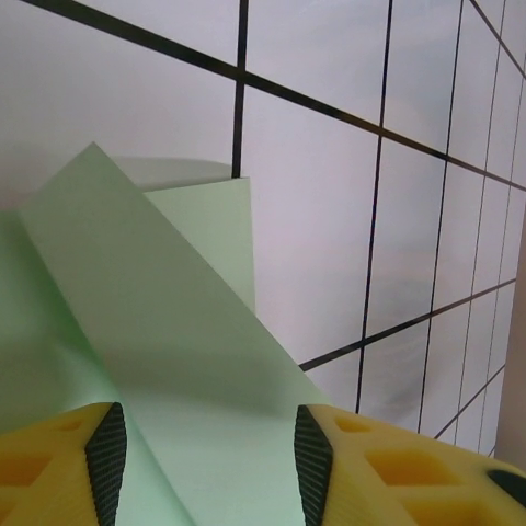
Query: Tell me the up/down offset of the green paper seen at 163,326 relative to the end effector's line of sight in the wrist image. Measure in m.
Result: up: 0.020
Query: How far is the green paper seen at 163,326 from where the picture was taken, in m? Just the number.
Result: 0.092
